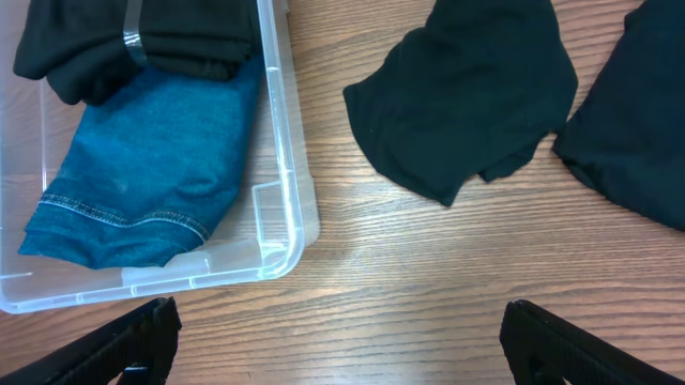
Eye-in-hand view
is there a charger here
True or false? false
Point to the container. (287,160)
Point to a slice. not in this picture
What's the distance to the surface at (123,216) from the camera position? In inches, please. Roughly is fine. Don't use digits. thirteen inches
Range to the surface at (194,203)? In inches, please. Roughly is fine. Don't use digits. thirteen inches
